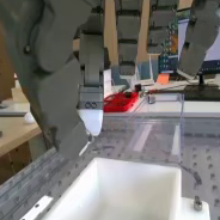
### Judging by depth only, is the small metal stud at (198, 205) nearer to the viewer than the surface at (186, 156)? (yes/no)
yes

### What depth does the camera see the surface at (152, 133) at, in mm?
approx. 378 mm

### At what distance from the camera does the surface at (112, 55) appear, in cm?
approx. 294.2 cm

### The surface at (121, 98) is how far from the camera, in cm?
approx. 101.3 cm

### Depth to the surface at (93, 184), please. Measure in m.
approx. 0.221 m

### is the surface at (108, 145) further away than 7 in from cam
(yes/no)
yes

